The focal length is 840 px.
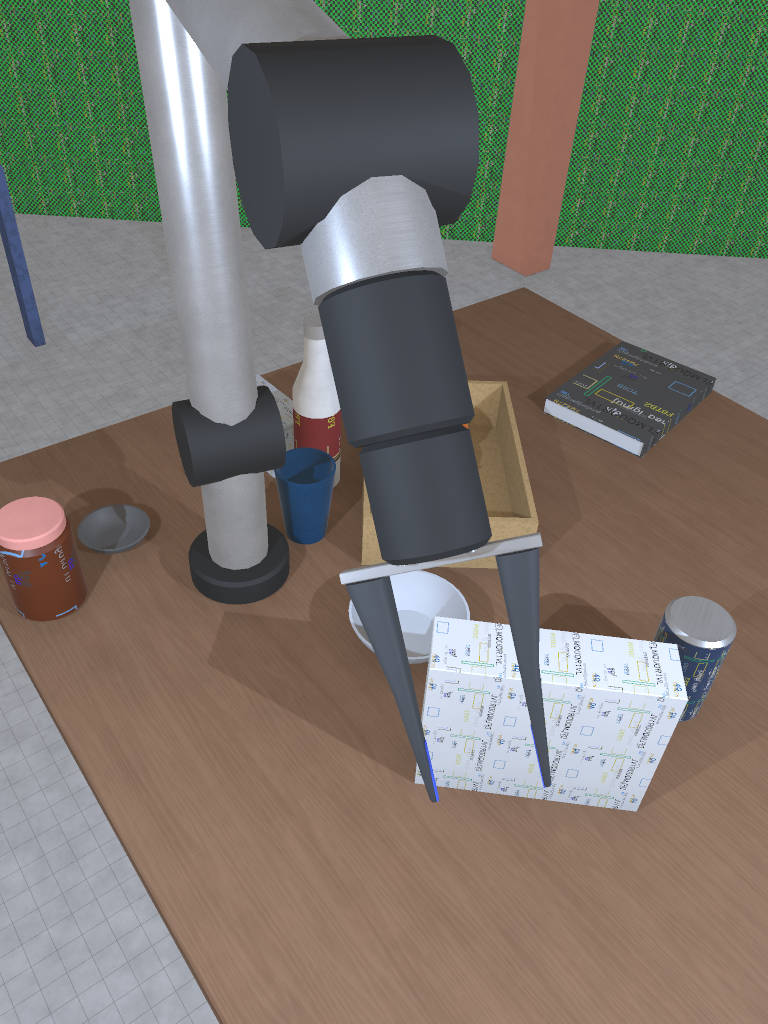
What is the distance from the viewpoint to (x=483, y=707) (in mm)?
697

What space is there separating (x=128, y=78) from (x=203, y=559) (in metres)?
3.482

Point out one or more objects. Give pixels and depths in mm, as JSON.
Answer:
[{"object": "bottle", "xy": [317, 397], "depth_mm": 1007}, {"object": "box", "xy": [586, 713], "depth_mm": 686}]

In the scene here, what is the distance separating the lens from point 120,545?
0.999 metres

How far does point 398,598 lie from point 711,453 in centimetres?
55.5

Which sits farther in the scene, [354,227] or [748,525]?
[748,525]

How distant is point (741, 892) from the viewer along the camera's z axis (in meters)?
0.718

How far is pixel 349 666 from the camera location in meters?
0.883

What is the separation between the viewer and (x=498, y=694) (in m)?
0.683

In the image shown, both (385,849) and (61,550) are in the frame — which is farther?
(61,550)

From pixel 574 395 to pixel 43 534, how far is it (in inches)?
30.64

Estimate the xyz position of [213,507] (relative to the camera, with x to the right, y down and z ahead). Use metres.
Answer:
(-0.179, -0.005, 0.881)

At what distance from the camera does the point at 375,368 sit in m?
0.379

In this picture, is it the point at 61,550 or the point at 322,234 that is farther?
the point at 61,550

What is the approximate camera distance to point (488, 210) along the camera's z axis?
3.996 m

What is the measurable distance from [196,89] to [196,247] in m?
0.122

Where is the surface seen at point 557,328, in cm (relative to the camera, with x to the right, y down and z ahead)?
(30.4, -32.1, 146.8)

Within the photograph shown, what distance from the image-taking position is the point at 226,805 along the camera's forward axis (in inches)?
29.80
